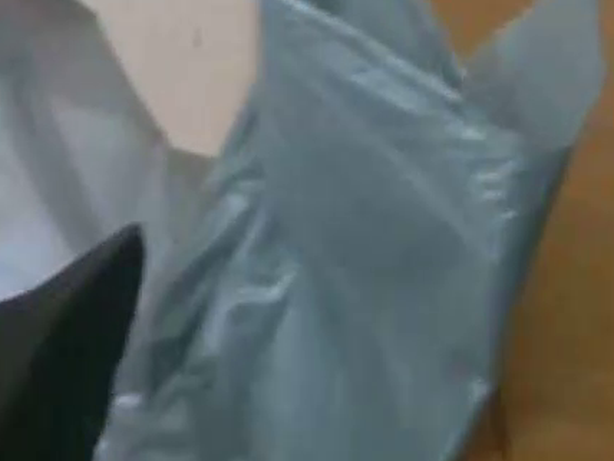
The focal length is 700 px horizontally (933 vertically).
Give me the depth of the spot at pixel 422,227. Answer in cm. Just the number.
Answer:
13.0
The spot at pixel 233,230 and the spot at pixel 436,236: which is further from the camera?
Answer:
spot at pixel 233,230
Is the spot at pixel 403,388 out past 20 centimetres from the camera? True or false?
Answer:
False
